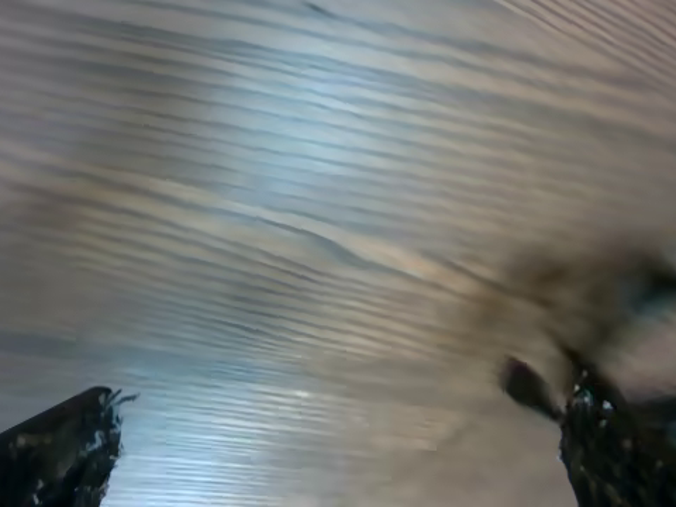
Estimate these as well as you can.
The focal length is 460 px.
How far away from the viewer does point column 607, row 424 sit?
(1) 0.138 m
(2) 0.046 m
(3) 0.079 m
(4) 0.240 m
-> 3
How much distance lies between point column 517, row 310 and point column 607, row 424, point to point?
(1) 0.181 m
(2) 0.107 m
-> 1
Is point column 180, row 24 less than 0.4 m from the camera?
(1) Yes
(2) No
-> 1
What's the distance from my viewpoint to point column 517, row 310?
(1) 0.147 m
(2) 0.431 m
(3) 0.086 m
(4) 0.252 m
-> 4
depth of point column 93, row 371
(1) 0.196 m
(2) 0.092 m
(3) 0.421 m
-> 1
